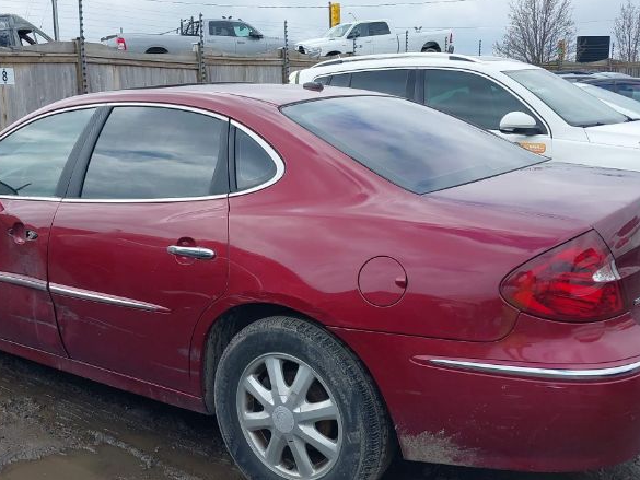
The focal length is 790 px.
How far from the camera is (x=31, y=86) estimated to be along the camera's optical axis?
10903 millimetres

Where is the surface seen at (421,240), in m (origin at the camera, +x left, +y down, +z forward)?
(-0.34, 0.00, 2.70)

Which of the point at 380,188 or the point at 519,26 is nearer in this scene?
the point at 380,188

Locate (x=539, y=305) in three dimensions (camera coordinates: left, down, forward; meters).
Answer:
(-0.69, 0.21, 2.54)

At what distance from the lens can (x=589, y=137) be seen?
6155mm

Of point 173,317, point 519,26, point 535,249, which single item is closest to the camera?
point 535,249

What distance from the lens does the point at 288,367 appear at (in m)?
3.00

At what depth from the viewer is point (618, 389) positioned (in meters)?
2.50

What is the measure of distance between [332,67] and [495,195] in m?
4.86

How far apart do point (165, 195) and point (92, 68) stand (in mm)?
9194

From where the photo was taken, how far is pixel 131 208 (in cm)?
343

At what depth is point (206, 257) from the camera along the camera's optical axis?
3103 millimetres

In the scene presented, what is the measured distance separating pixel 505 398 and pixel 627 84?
12.7 metres

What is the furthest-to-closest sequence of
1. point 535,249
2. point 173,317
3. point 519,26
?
1. point 519,26
2. point 173,317
3. point 535,249

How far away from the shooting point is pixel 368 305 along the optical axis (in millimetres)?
2719

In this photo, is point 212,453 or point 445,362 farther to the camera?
point 212,453

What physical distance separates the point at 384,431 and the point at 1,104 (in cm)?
932

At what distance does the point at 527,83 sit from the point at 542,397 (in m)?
4.69

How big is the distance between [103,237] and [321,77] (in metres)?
4.49

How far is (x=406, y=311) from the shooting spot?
2.66m

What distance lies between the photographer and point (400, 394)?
8.91 feet

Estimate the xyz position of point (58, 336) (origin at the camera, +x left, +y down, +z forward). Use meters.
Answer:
(1.26, 0.46, 3.73)

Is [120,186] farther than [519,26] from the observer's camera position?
No
